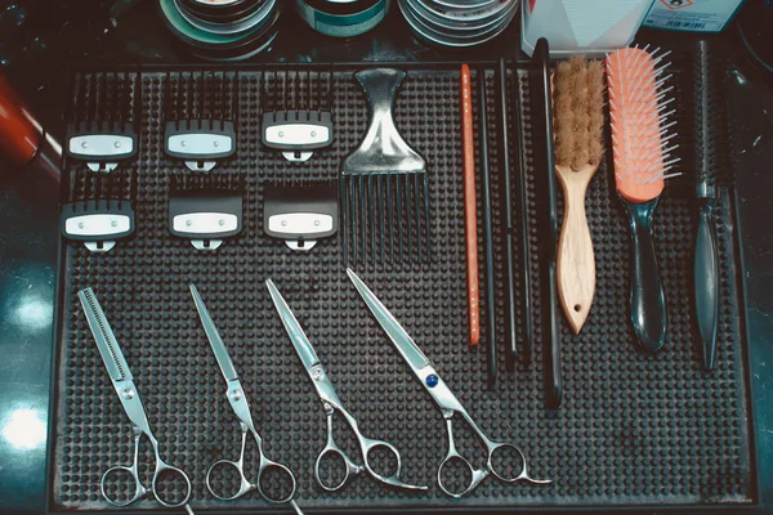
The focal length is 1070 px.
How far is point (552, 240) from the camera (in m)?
0.688
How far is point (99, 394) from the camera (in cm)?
70.7
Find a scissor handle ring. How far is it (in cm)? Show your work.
Pixel: (241, 475)
Edges: (206, 471), (251, 488)
Span in the image = √((251 - 206)² + (488 - 471)²) = 48 px
Actual span ≈ 3.1 cm
Depth = focal length × actual span / span in the image = 1070 × 3.1 / 48 = 69.1 cm
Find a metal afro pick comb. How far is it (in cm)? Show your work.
Pixel: (384, 184)
Edges: (379, 68), (392, 262)
Span in the image = √((392 - 379)² + (262 - 68)²) = 194 px
Actual span ≈ 13.1 cm
Depth = focal length × actual span / span in the image = 1070 × 13.1 / 194 = 72.3 cm
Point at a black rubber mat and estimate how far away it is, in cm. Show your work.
Pixel: (183, 380)
Edges: (65, 282), (745, 385)
Span in the image = √((745 - 65)² + (385 - 282)²) = 688 px
Actual span ≈ 45.8 cm
Depth = focal length × actual span / span in the image = 1070 × 45.8 / 688 = 71.2 cm
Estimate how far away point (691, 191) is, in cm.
72.6
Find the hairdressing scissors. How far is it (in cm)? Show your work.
Pixel: (442, 403)
Edges: (349, 269), (501, 480)
Span in the image = √((501 - 349)² + (480 - 269)²) = 260 px
Actual span ≈ 17.0 cm
Depth = focal length × actual span / span in the image = 1070 × 17.0 / 260 = 70.0 cm
